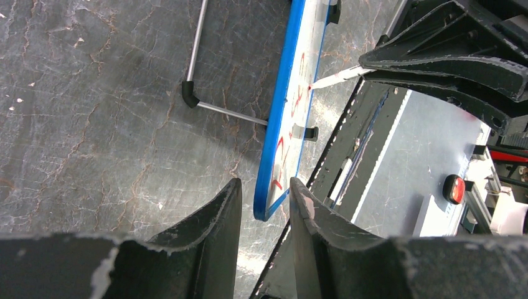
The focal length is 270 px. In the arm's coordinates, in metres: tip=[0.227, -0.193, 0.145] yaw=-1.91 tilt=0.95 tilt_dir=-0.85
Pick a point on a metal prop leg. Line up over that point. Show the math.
Metal prop leg: pixel (193, 102)
Spot straight below the gripper: (265, 184)
Error right in the picture ≈ 0.007 m, after correcting for the viewing angle (in raw pixels, the point is left of the landing spot)
Error up in the picture ≈ 0.055 m
Picture right, in the arm's axes = (cos(yaw), sin(yaw)) = (cos(-1.91), sin(-1.91)) = (-0.333, -0.943)
Picture up, in the arm's axes = (-sin(yaw), cos(yaw)) = (0.943, -0.333)
Move = error right × picture right + error up × picture up = 0.007 × (-0.333, -0.943) + 0.055 × (0.943, -0.333) = (0.050, -0.025) m
New position = tip + move = (0.227, -0.193) + (0.050, -0.025) = (0.277, -0.218) m
Distance to move = √(0.050² + (-0.025)²) = 0.056 m
Lined up to begin with (within 0.02 m)? 0.056 ≥ 0.02, so no
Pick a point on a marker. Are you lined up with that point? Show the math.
Marker: pixel (350, 73)
Spot straight below the gripper: (265, 184)
Error right in the picture ≈ 0.121 m
Error up in the picture ≈ 0.079 m
Picture right, in the arm's axes = (cos(yaw), sin(yaw)) = (cos(-1.91), sin(-1.91)) = (-0.333, -0.943)
Picture up, in the arm's axes = (-sin(yaw), cos(yaw)) = (0.943, -0.333)
Move = error right × picture right + error up × picture up = 0.121 × (-0.333, -0.943) + 0.079 × (0.943, -0.333) = (0.034, -0.140) m
New position = tip + move = (0.227, -0.193) + (0.034, -0.140) = (0.261, -0.333) m
Distance to move = √(0.034² + (-0.140)²) = 0.144 m
Lined up (within 0.02 m)? 0.144 ≥ 0.02, so no
